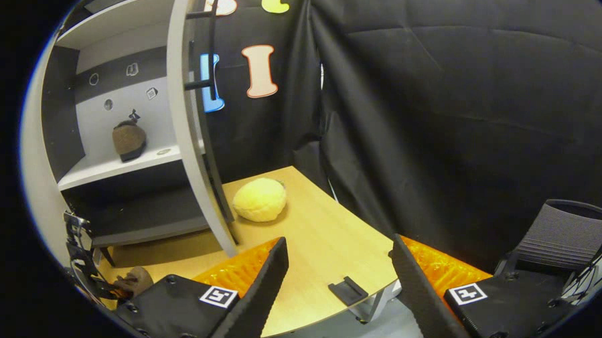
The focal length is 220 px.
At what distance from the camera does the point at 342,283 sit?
0.442 m

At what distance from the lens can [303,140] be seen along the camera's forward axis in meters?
1.142

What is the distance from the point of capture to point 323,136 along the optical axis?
3.620 feet

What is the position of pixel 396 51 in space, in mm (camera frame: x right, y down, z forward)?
(326, -479, 595)

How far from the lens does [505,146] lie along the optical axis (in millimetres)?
421

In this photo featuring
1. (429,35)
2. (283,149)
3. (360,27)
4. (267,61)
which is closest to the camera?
(429,35)

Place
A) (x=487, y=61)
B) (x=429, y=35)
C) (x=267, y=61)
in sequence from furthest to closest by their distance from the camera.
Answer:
(x=267, y=61)
(x=429, y=35)
(x=487, y=61)

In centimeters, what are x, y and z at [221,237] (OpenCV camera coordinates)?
(-10.9, 10.5, 26.0)

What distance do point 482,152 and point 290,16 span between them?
1.161m

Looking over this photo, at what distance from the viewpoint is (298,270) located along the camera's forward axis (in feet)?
1.640

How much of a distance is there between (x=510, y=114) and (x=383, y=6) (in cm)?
65.5

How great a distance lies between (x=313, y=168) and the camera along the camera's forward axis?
3.815 ft

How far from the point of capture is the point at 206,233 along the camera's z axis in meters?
0.607

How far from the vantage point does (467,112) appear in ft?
1.614

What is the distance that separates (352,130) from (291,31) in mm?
699

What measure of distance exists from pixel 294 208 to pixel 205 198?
52.4cm

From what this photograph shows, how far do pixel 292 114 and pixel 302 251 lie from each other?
2.636 feet

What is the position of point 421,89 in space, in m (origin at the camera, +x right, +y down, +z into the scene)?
(0.399, -0.305, 0.588)

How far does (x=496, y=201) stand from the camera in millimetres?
487

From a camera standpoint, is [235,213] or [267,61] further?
[267,61]

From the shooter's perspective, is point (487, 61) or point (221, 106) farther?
point (221, 106)

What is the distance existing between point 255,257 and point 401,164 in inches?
30.88
